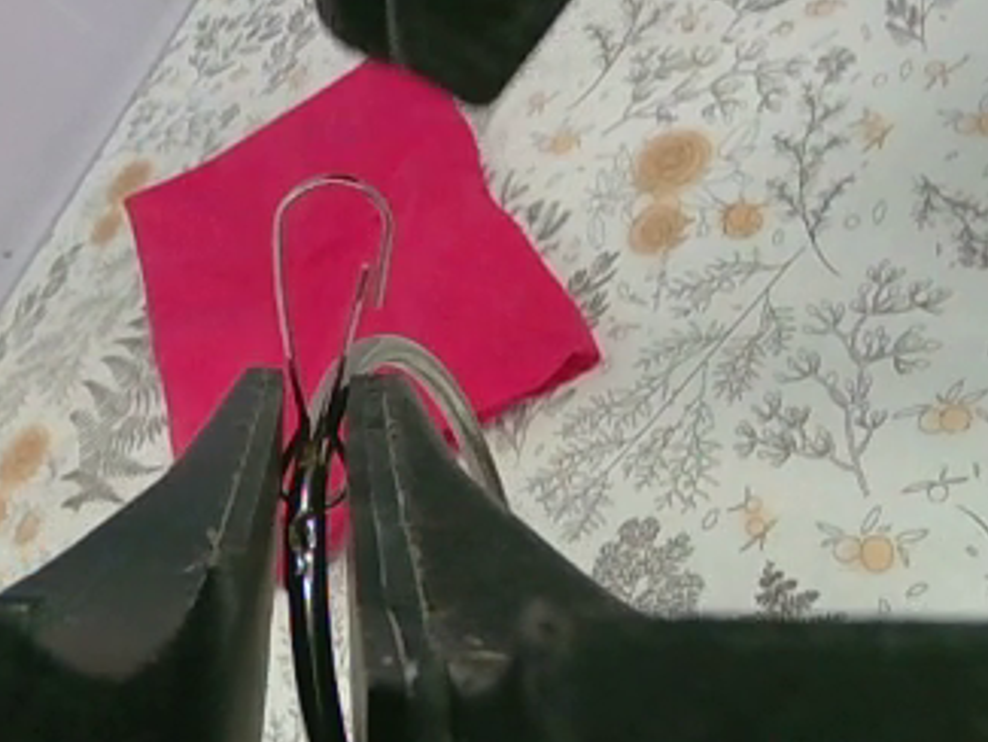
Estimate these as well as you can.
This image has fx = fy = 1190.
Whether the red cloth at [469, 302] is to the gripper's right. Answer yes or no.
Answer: yes
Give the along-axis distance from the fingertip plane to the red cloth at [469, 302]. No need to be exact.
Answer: 25 cm
